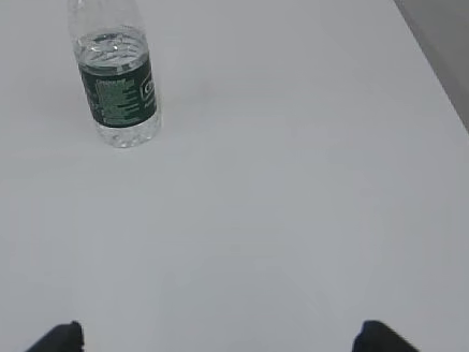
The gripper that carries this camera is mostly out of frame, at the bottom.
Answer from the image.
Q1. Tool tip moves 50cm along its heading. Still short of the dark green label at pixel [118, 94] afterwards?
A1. No

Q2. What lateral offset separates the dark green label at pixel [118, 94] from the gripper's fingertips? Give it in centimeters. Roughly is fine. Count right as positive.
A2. -7

